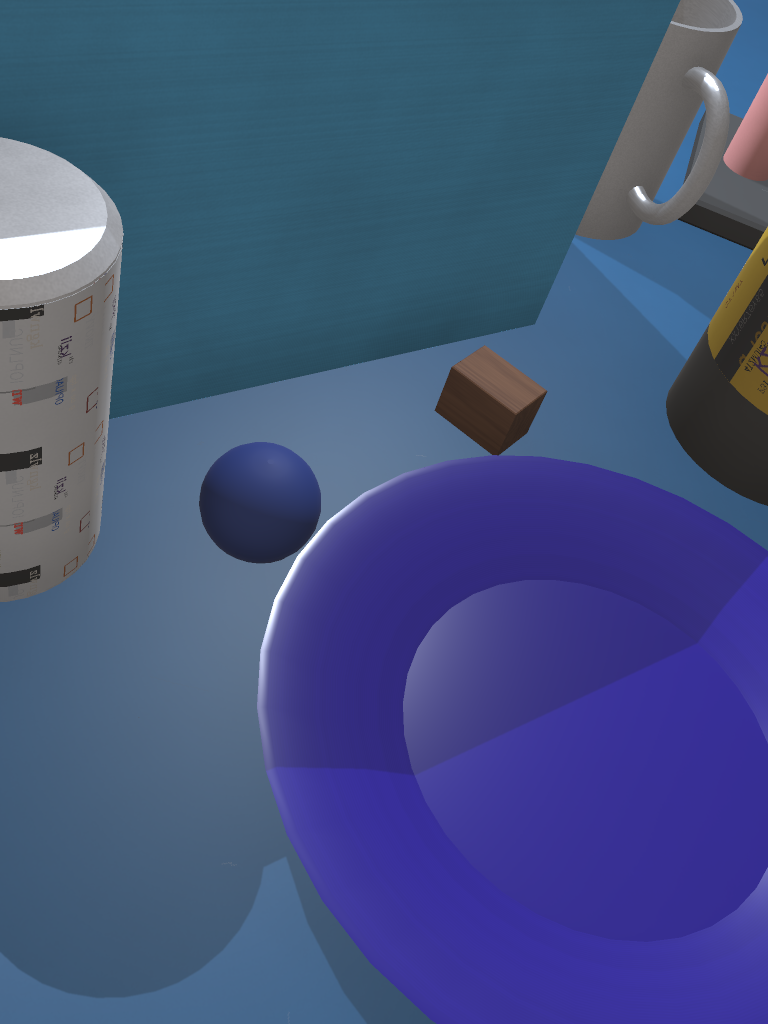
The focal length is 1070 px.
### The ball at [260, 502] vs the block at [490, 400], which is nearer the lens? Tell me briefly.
The nearer one is the ball.

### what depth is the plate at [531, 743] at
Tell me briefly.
Close to 33.5 cm.

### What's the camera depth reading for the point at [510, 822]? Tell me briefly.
31.5 cm, roughly.

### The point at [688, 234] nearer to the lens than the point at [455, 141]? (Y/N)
N.

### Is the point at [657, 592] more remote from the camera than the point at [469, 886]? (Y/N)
Y.

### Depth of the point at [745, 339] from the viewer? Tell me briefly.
41.5 cm, roughly.

